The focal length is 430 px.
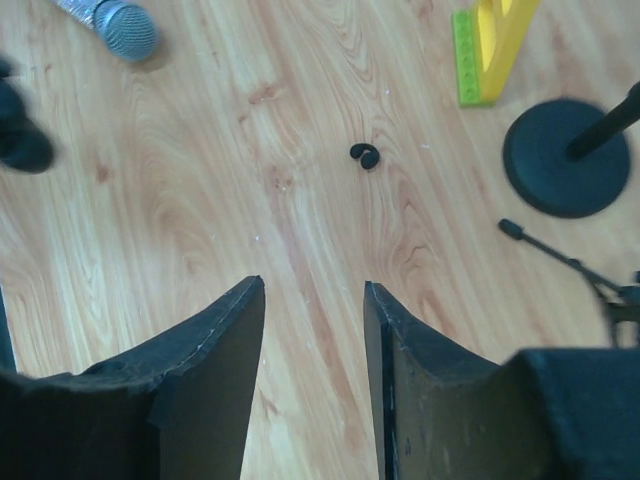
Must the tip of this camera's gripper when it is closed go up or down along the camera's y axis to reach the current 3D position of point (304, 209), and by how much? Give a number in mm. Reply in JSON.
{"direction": "up", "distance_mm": 45}

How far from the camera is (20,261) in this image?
15.62 inches

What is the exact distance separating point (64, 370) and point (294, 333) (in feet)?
0.668

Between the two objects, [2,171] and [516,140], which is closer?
[516,140]

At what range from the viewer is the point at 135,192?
1.320 feet

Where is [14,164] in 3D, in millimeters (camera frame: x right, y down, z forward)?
(-147, -36, 208)

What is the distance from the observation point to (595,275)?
321 mm

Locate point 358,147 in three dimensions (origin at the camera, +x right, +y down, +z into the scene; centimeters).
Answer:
(3.5, -8.4, 38.8)

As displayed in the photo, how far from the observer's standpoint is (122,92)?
16.59 inches

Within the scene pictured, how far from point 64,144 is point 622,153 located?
0.510 meters

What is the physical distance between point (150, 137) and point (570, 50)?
0.410 metres

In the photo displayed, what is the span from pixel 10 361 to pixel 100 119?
0.777 feet

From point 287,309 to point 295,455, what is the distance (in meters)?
0.119

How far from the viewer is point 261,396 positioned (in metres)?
0.363

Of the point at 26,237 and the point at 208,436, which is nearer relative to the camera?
the point at 208,436

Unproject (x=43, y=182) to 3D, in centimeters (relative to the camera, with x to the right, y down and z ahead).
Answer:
(-26.2, -5.5, 41.0)

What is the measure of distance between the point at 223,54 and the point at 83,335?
0.961 ft

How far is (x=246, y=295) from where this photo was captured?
0.124 meters

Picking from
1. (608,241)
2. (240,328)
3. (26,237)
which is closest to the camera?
(240,328)

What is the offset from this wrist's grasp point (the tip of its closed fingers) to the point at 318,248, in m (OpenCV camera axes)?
(0.001, -0.010, 0.233)

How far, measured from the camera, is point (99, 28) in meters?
0.386

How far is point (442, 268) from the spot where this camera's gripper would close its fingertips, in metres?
0.248

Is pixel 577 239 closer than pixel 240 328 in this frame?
No

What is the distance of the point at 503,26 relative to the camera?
322 millimetres

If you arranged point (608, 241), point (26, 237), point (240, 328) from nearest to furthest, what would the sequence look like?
point (240, 328), point (608, 241), point (26, 237)

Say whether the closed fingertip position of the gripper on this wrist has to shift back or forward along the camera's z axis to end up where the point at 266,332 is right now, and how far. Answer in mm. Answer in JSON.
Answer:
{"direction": "forward", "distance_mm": 222}

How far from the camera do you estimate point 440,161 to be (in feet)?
1.276
